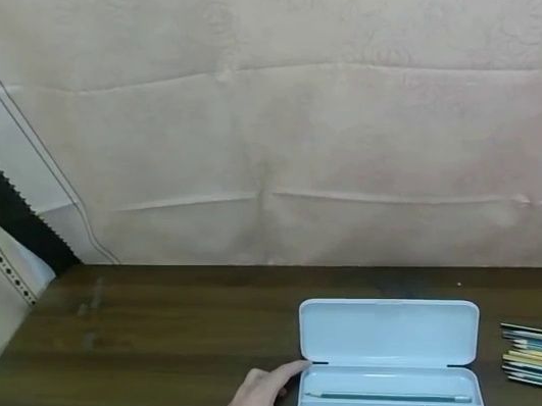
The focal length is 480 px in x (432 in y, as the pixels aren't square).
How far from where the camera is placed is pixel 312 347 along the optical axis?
0.573 m

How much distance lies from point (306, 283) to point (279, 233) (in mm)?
92

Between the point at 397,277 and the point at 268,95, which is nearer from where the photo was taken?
the point at 268,95

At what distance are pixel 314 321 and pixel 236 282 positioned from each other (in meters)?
0.189

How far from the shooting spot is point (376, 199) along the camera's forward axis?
0.599 metres

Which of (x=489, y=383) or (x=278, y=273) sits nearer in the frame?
(x=489, y=383)

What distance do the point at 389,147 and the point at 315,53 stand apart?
0.141 metres

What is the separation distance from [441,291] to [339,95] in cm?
34.5

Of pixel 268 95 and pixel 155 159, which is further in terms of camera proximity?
pixel 155 159

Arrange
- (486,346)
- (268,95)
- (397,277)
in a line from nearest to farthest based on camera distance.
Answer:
(268,95)
(486,346)
(397,277)

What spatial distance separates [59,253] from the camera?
764mm

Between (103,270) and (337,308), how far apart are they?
16.29 inches

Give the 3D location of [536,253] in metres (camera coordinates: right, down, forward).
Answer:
(0.372, 0.078, 0.647)

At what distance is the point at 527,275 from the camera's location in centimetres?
67.7

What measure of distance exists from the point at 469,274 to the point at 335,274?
196 mm

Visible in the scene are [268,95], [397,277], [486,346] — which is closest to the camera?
[268,95]

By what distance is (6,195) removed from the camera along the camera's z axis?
2.136 feet

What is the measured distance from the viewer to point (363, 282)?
69.8 cm

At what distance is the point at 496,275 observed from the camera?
68.3 centimetres

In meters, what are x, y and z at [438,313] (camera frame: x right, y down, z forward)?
(0.191, 0.139, 0.536)

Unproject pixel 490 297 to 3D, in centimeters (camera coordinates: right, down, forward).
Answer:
(30.2, 14.5, 64.2)

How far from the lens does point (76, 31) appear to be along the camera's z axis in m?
0.461

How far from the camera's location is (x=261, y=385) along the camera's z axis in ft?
1.736
